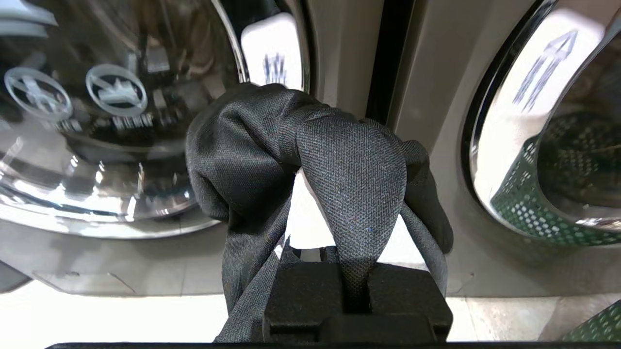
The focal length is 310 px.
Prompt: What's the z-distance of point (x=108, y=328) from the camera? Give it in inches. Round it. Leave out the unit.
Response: 28

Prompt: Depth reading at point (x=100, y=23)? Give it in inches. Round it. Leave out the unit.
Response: 11

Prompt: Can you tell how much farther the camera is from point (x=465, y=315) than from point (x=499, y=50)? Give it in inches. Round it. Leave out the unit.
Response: 17

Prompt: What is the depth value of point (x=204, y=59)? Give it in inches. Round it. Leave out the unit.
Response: 12

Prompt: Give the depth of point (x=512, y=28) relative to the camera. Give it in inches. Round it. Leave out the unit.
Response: 10

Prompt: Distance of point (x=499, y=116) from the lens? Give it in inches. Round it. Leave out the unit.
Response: 13

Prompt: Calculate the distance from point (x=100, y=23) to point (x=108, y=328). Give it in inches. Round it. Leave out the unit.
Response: 28

